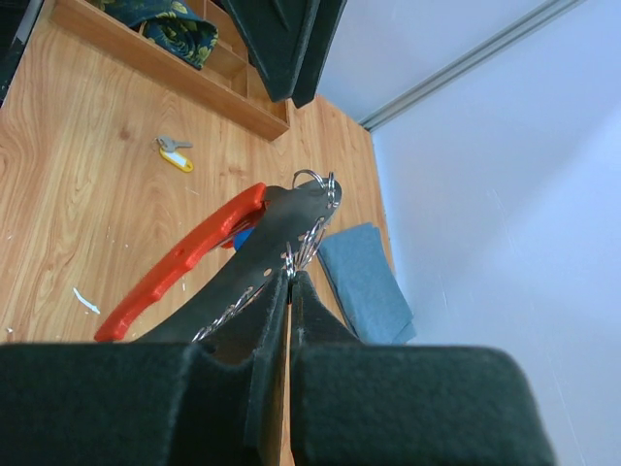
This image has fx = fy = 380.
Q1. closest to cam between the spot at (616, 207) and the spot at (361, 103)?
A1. The spot at (616, 207)

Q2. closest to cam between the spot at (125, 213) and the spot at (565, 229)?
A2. The spot at (125, 213)

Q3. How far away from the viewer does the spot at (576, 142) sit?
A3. 67.2 cm

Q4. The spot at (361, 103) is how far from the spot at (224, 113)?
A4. 49.6 cm

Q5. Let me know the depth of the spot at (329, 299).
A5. 63.0 cm

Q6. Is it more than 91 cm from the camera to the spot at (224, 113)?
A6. No

